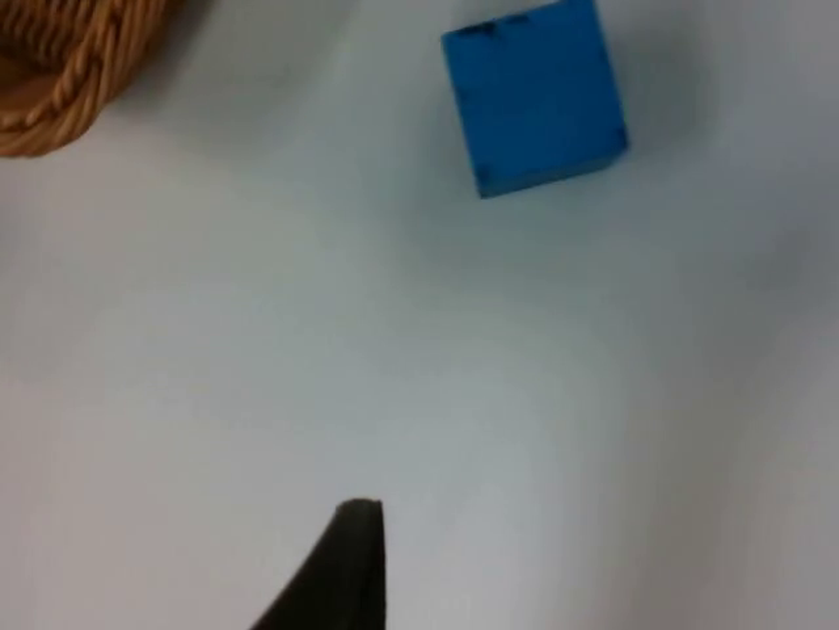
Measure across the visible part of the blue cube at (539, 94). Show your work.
Actual size ≈ 4.9 cm
Edge pixels: (460, 115), (614, 76)
Size in the image = sqrt((614 - 460)^2 + (115 - 76)^2) = 159 px
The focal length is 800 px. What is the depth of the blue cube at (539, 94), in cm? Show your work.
Distance from the camera = focal length * actual size / size in the image = 800 * 4.9 / 159 = 24.7 cm
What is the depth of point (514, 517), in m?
0.31
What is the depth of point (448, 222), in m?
0.30
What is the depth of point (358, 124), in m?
0.31
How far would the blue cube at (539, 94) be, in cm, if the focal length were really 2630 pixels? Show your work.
Distance from the camera = focal length * actual size / size in the image = 2630 * 4.9 / 159 = 81.1 cm
